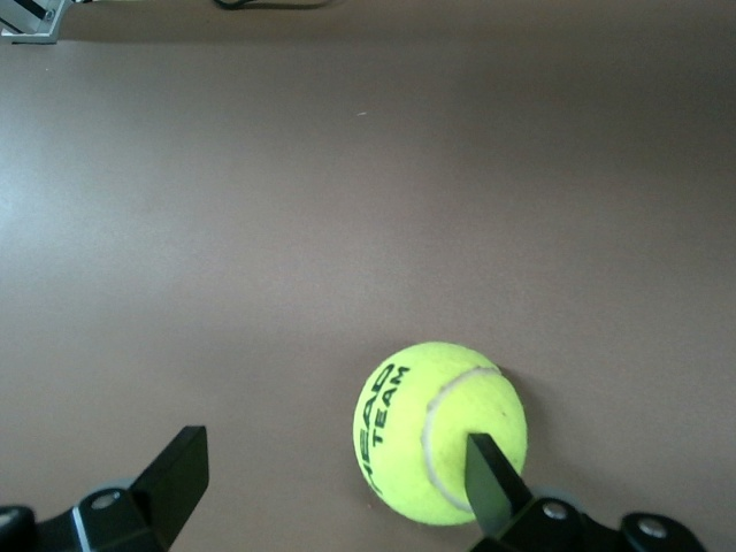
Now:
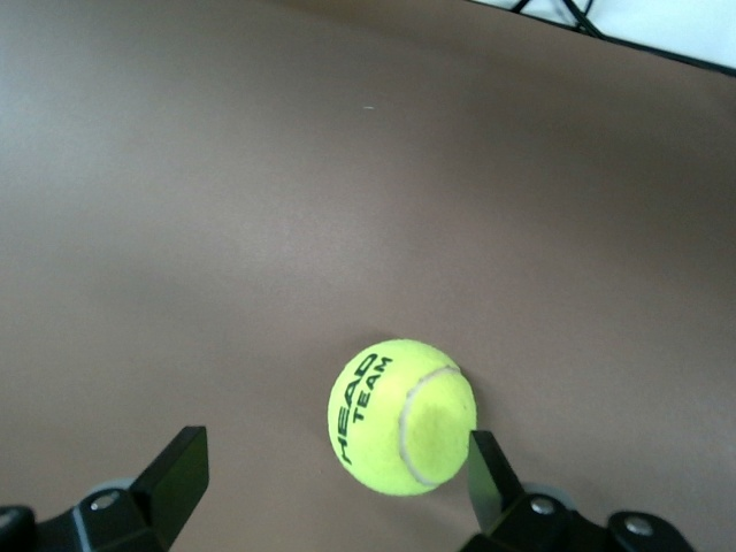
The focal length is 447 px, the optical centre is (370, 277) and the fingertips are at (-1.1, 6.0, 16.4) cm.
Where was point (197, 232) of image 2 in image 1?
[215, 274]
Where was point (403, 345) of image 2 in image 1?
[423, 350]
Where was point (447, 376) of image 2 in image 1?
[477, 379]
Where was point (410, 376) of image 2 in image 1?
[430, 385]
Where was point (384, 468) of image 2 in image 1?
[415, 496]
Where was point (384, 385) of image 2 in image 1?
[401, 400]
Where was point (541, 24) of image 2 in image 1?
out of view
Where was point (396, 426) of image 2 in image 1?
[419, 446]
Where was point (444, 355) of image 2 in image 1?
[476, 354]
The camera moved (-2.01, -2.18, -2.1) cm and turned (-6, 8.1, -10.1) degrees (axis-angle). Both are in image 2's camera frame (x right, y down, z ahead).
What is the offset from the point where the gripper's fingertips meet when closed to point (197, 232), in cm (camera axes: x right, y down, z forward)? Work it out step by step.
In image 1: (215, 274)
Lens distortion: small
Corrected for the turn = (215, 274) rotated by (6, -8.1, 10.1) degrees = (146, 190)
Shift in x = 146 − 197 = -51 px
Pixels from centre = 146 − 370 = -224 px
Depth = (focal length × move right − pixels from centre × move ahead) / shift = (447 × (-2.01) − (-224) × (-2.1)) / (-51) = (-898.47 − 470.4) / (-51) = -1368.87 / (-51) = 26.8 cm
Right of the camera = (x − centre x) × depth / focal length = (197 − 370) × 26.8 / 447 = -10.4 cm
Down from the camera = (y − centre y) × depth / focal length = (232 − 277) × 26.8 / 447 = -2.7 cm
Offset = (right, down, depth) − fingertips = (-10.4, -2.7, 26.8) − (-1.1, 6.0, 16.4) = (-9.3, -8.7, 10.4) cm
Would the fingertips close on that exact spot? no
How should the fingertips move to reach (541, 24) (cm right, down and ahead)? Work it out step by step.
In image 1: out of view, so can't triangulate
Estimated depth ≈ 25.2 cm
Right of the camera ≈ 9.7 cm
Down from the camera ≈ -14.5 cm
Offset = (right, down, depth) − fingertips = (9.7, -14.5, 25.2) − (-1.1, 6.0, 16.4) = (10.8, -20.5, 8.8) cm
Would the fingertips close on that exact spot? no
